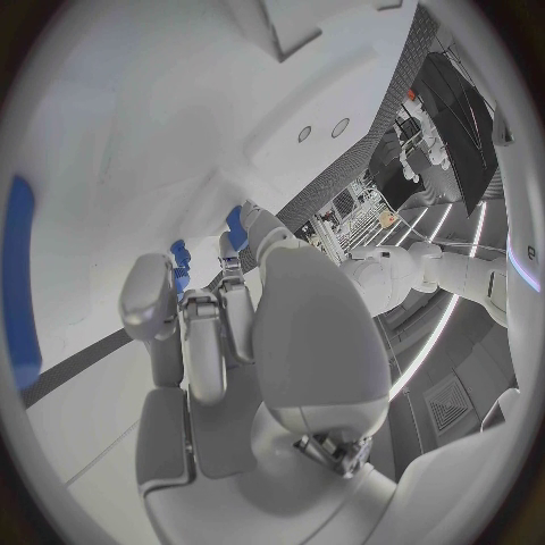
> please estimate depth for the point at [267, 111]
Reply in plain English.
It's 71 mm away.
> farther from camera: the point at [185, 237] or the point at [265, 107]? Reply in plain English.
The point at [185, 237] is deeper.
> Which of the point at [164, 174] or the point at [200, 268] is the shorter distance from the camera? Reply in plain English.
That's the point at [164, 174].
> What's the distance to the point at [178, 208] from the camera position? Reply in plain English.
Roughly 93 mm from the viewpoint.
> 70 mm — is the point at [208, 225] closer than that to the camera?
No
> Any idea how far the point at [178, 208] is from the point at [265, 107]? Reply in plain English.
roughly 76 mm
